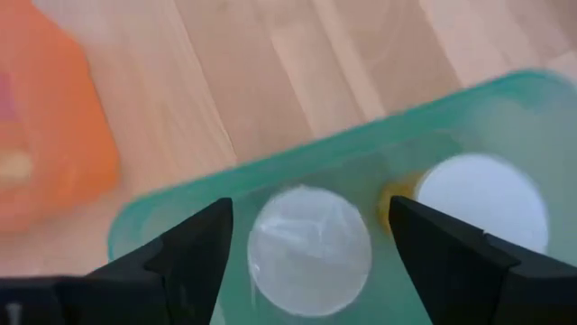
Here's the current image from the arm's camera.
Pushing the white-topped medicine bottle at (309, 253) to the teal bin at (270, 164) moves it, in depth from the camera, farther
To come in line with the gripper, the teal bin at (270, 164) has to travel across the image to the right.
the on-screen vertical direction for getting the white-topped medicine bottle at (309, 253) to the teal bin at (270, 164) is up
